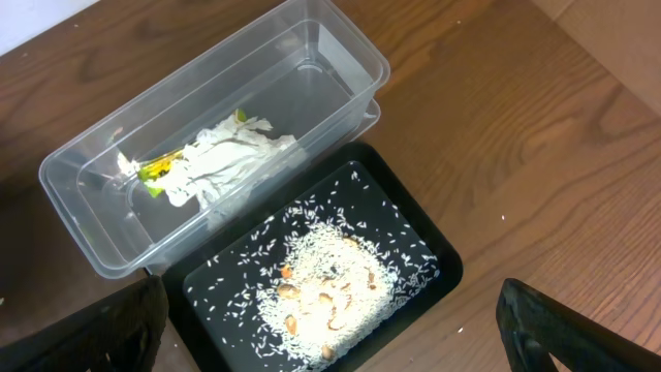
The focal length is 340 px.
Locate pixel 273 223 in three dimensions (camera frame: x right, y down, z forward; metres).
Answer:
(-0.063, 0.045, 0.389)

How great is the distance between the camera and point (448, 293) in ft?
1.242

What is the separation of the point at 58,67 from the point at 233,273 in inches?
14.16

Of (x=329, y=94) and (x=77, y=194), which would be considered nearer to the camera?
(x=77, y=194)

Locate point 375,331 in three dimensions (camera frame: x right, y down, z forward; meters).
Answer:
(0.052, 0.159, 0.363)

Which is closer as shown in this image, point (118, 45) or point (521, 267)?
point (521, 267)

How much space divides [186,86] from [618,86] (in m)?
0.549

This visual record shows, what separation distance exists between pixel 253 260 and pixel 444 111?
30.3cm

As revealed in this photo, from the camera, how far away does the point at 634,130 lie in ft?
1.424

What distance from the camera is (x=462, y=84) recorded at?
44.5 centimetres

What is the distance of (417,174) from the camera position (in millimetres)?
412

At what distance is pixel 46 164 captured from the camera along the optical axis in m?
0.291

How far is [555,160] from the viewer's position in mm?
421

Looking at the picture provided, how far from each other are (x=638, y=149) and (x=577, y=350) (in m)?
0.512

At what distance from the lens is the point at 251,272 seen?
1.231ft

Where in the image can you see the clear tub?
[309,84]

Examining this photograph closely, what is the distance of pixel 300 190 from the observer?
0.396 m

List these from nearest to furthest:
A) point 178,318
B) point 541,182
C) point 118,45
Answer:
point 178,318
point 541,182
point 118,45
